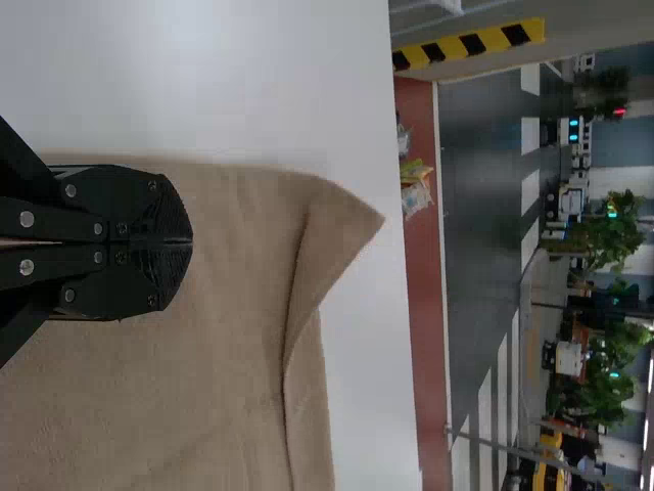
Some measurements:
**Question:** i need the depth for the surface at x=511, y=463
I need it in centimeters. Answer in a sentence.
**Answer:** From the viewpoint of this photo, the surface at x=511, y=463 is 632.1 centimeters away.

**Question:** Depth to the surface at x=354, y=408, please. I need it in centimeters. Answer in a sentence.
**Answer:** Relative to the camera, the surface at x=354, y=408 sits at a depth of 47.7 centimeters.

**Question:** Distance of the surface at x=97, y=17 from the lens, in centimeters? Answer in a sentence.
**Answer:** The distance between the lens and the surface at x=97, y=17 is 22.6 centimeters.

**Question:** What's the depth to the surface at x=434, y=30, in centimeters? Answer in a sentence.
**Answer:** The camera sees the surface at x=434, y=30 at a depth of 192.5 centimeters.

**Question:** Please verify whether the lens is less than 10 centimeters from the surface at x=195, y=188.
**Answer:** no

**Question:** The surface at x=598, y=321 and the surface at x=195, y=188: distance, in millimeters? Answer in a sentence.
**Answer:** The surface at x=195, y=188 lies at a distance from the surface at x=598, y=321 of about 14214 millimeters.

